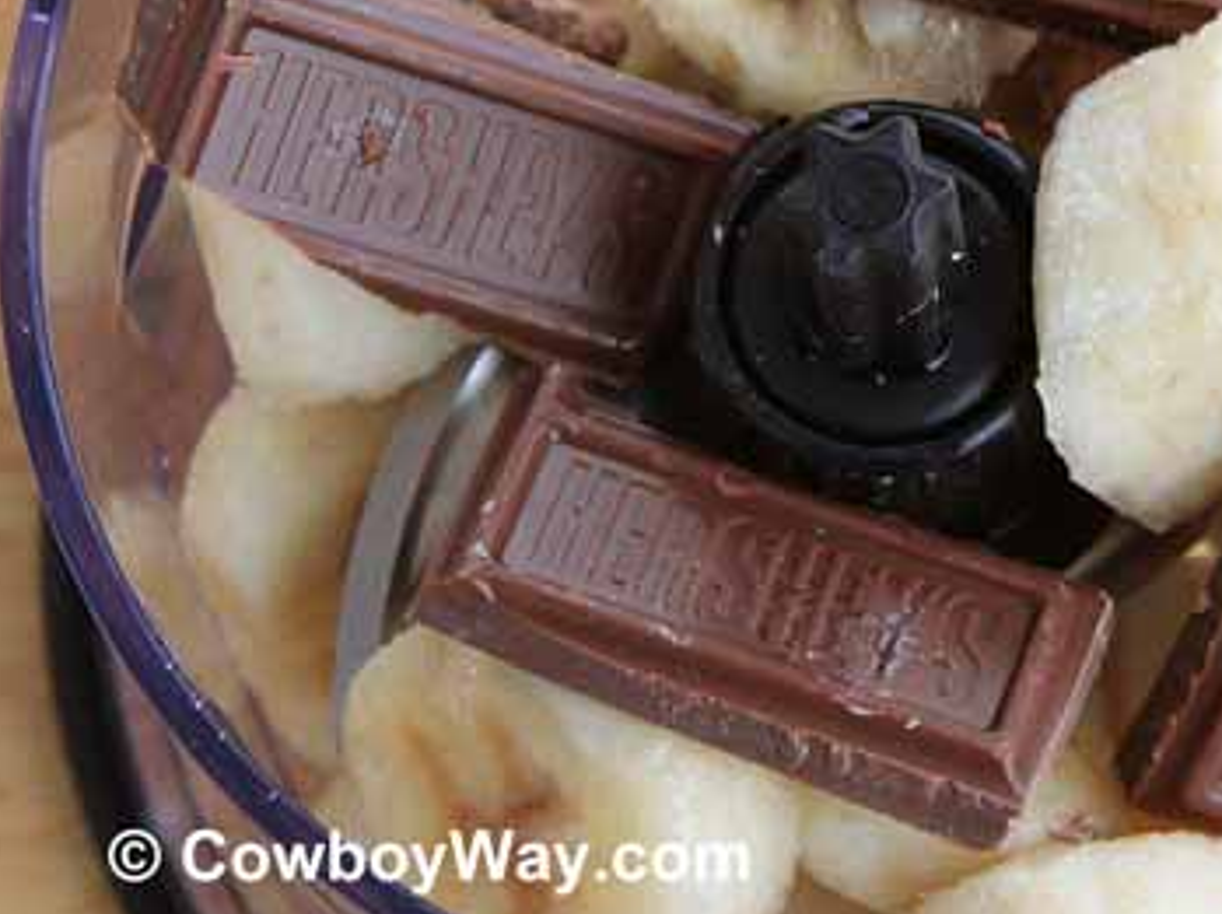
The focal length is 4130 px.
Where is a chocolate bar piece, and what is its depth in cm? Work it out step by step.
Position in the image: (765, 614)
Edges: (463, 509), (1066, 726)
Size in pixels = sqrt((1066 - 463)**2 + (726 - 509)**2) = 641 px
True size ~ 3.7 cm
Distance from the camera = focal length * true size / size in pixels = 4130 * 3.7 / 641 = 23.8 cm
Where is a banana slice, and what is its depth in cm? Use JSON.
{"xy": [1202, 257], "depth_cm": 23.7}
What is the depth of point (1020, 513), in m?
0.26
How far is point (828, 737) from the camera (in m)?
0.23
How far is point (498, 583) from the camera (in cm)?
23.6
